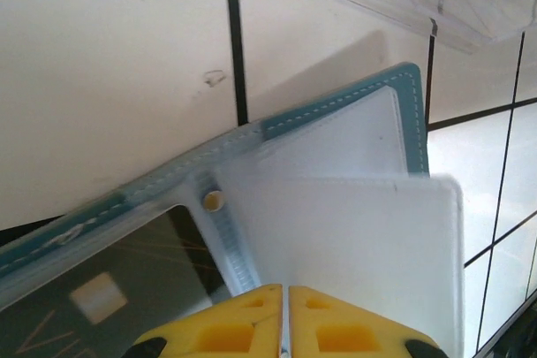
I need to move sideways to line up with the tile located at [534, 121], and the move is 18.2 centimetres to the right.
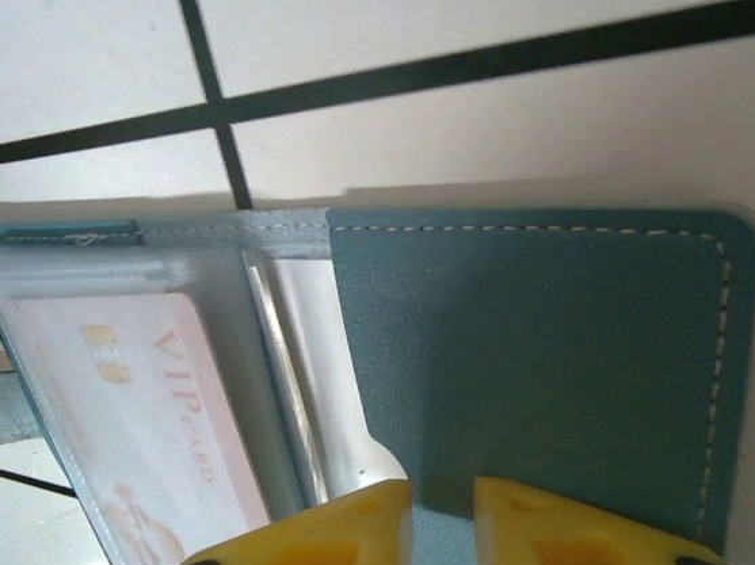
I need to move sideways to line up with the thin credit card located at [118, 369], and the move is 5.9 centimetres to the left.
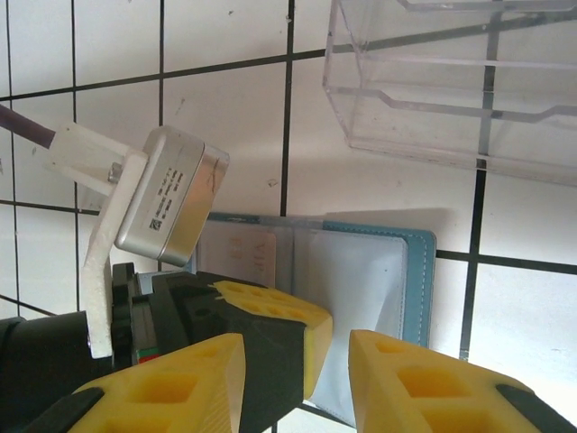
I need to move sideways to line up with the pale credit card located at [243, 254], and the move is 3.0 centimetres to the left.
